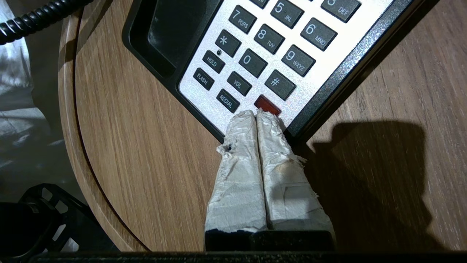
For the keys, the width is 10 millimetres.
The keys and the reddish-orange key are 26 millimetres apart.
